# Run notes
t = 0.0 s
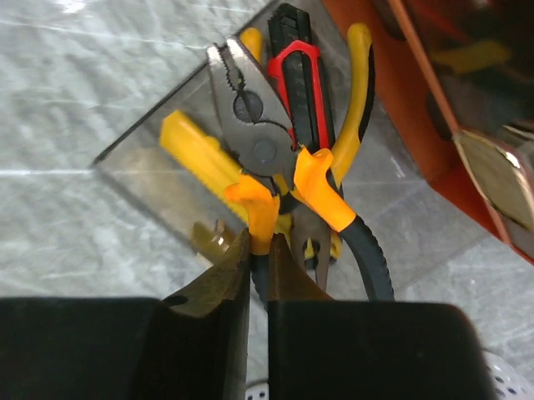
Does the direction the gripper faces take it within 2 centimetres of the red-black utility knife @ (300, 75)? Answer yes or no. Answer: no
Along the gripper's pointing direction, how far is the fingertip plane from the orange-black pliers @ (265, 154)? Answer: 1.7 centimetres
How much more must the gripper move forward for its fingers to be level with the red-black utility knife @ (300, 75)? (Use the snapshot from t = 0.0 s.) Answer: 6.5 centimetres
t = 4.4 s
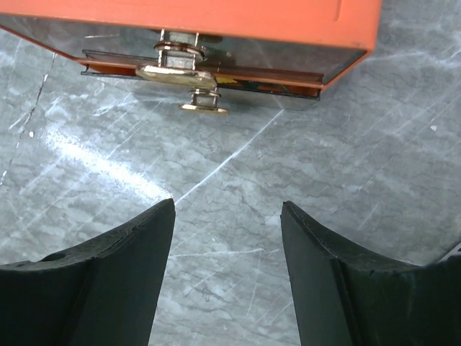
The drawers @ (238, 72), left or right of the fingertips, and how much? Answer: right: 0.6 centimetres
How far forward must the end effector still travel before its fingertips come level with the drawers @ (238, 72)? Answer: 7.3 centimetres
